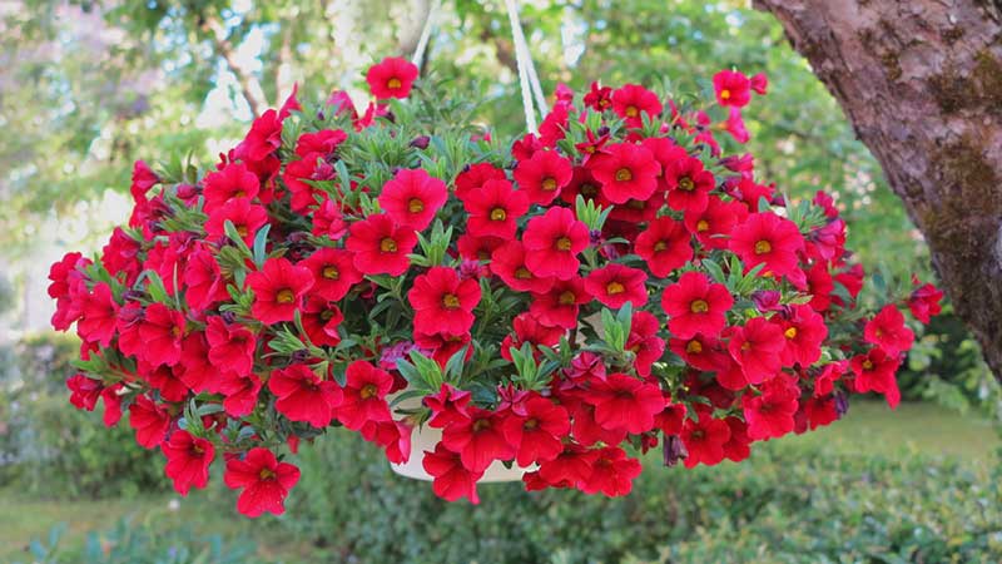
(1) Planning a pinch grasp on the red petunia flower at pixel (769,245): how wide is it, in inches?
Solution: 1.9
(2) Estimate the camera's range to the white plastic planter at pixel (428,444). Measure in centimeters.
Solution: 118.7
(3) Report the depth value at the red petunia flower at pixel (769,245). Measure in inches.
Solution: 43.3
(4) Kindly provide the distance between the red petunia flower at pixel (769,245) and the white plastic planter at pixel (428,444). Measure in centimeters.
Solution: 33.0
